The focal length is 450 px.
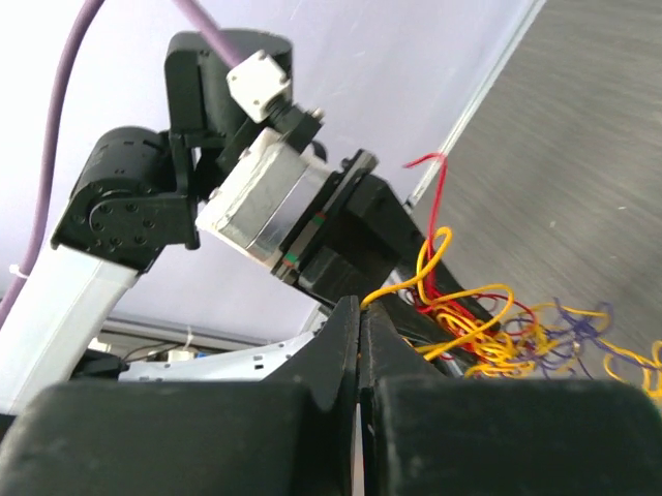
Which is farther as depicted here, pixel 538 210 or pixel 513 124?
pixel 513 124

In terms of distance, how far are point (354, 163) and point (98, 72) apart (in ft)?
1.468

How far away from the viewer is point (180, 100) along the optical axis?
0.816 feet

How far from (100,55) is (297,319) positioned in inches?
19.84

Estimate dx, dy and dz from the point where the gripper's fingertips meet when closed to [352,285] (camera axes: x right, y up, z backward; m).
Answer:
(0.001, 0.001, -0.072)

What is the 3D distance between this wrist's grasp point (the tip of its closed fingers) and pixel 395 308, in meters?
0.088

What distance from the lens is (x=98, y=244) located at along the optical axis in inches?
11.03

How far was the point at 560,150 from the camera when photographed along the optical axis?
45.0cm

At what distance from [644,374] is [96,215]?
39.4cm

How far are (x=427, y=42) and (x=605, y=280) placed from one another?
1.364 feet

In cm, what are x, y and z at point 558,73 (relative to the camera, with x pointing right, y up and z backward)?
(25.5, 19.5, -48.0)

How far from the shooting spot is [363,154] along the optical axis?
0.746ft

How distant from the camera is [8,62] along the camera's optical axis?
0.502 metres

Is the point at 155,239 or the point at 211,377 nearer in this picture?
the point at 155,239

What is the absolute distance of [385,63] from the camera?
62.0 centimetres

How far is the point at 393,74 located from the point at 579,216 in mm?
345

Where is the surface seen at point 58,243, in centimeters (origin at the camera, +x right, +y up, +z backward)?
(-16.2, 0.3, -27.9)

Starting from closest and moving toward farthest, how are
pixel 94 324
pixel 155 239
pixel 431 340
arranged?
pixel 431 340 < pixel 155 239 < pixel 94 324

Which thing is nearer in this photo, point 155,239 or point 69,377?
point 155,239

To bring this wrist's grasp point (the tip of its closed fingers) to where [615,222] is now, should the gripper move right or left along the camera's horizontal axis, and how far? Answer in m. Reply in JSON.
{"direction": "right", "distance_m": 0.243}

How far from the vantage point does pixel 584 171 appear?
417 mm

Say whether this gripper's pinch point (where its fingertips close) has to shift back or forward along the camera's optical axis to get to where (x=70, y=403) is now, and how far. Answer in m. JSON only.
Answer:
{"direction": "back", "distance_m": 0.114}

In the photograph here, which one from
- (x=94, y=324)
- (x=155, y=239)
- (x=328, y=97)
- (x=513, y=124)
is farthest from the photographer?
(x=328, y=97)

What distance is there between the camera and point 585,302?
0.380 m

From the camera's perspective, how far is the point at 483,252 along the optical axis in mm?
505

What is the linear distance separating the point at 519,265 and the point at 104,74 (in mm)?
516

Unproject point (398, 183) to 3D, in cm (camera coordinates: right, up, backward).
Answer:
(11.3, 10.6, -72.8)
